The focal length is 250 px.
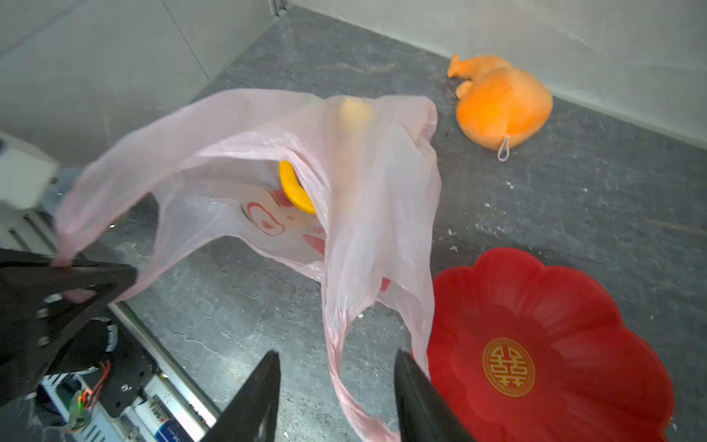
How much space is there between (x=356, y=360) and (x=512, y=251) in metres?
0.24

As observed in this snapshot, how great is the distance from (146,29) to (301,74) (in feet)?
1.02

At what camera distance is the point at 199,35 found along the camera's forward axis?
581mm

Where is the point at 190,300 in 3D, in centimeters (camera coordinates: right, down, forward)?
(-22.8, 11.5, 38.4)

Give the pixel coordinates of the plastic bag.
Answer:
[382, 192]

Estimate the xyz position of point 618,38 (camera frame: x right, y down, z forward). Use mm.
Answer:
(434, -263, 384)

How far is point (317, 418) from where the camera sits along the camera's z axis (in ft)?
1.02

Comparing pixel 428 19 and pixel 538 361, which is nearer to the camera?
pixel 538 361

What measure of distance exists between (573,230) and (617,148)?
16.9 cm

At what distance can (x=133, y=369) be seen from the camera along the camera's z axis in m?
0.34

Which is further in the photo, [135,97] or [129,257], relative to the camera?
[135,97]

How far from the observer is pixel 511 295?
331 millimetres

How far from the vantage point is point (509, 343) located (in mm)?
320

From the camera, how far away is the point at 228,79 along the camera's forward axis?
1.861 ft

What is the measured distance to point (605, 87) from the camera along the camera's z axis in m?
0.43

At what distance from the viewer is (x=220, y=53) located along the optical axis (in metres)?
0.64

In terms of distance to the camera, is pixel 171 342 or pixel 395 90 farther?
pixel 395 90

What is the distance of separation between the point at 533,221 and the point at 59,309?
0.55 metres
